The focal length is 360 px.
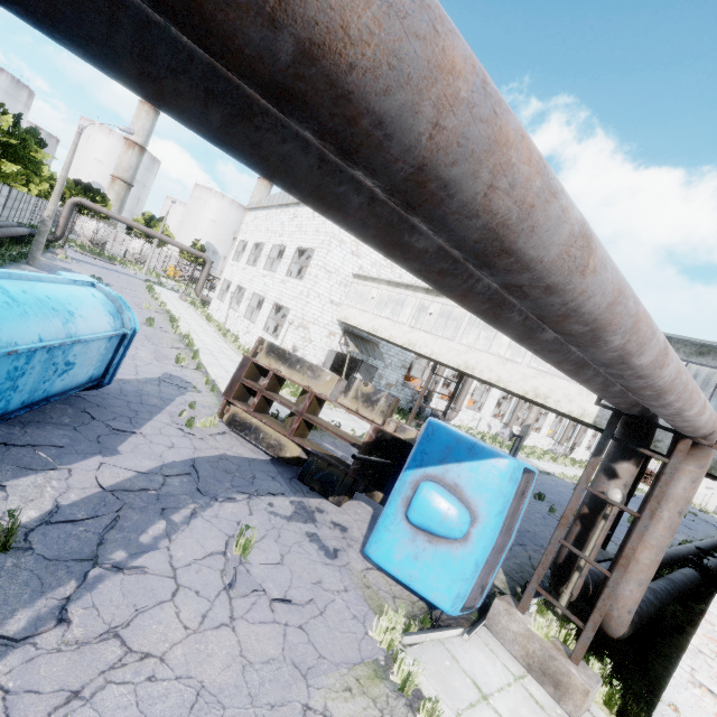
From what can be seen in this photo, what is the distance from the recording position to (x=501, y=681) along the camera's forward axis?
18.9 feet

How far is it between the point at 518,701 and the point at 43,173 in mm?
79488

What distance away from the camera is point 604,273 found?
2156 millimetres

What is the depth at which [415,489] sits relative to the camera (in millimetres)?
6445

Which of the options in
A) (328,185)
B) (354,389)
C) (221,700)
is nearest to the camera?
(328,185)

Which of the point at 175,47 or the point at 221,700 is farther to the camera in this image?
the point at 221,700

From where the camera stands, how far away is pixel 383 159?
4.36 feet

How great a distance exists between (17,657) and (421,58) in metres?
5.72

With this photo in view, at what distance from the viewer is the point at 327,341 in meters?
23.0

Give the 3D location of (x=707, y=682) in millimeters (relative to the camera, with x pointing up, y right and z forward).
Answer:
(-4735, 5095, 5234)

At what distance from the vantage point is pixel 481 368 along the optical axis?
1406 cm

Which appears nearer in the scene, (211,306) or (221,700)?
(221,700)

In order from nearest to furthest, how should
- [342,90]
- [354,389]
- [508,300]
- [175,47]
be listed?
[342,90], [175,47], [508,300], [354,389]

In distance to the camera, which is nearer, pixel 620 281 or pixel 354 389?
pixel 620 281

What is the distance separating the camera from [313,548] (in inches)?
277

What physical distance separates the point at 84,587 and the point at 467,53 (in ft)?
20.3

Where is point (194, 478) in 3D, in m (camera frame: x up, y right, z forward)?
(-2.55, -3.48, 7.59)

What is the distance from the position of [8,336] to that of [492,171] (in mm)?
6730

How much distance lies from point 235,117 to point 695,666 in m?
8.83

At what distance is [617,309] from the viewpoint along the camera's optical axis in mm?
2404

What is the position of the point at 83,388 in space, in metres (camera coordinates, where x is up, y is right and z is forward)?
(-0.66, -6.10, 7.96)

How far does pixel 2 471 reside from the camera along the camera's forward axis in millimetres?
5531

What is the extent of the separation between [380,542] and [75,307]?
7342 millimetres
